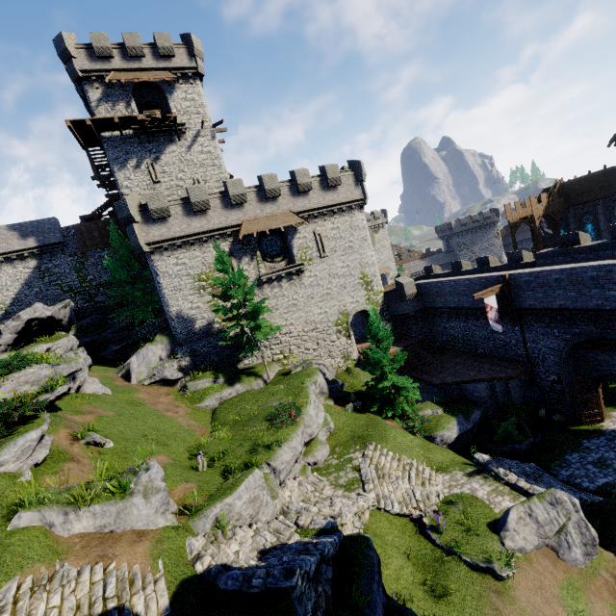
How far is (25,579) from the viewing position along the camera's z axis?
6.67 metres

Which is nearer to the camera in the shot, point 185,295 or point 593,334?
point 593,334

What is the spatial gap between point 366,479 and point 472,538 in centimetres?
458

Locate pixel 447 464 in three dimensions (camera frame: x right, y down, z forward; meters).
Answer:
(7.70, 8.66, 17.05)

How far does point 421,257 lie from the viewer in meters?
73.8

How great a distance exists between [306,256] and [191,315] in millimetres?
11103

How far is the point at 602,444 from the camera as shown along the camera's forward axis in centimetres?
1886

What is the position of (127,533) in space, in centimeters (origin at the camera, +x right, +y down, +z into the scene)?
(-499, 624, 852)

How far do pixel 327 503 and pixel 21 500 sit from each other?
1005 cm

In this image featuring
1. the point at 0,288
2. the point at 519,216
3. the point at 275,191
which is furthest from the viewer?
the point at 519,216

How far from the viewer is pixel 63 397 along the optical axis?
51.7 feet

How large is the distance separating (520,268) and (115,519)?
2970 cm

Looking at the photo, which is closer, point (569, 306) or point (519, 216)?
point (569, 306)

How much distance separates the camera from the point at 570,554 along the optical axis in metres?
11.7

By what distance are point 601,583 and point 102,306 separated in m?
41.2

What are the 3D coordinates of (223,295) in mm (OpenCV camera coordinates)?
(-6093, -870, 22281)

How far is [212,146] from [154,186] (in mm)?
6818

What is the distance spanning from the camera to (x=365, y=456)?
643 inches

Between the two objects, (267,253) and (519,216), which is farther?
(519,216)

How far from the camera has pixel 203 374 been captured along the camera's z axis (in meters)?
22.5

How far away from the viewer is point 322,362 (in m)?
24.0

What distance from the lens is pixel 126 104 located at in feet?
90.0

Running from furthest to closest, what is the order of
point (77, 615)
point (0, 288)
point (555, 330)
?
point (0, 288) → point (555, 330) → point (77, 615)
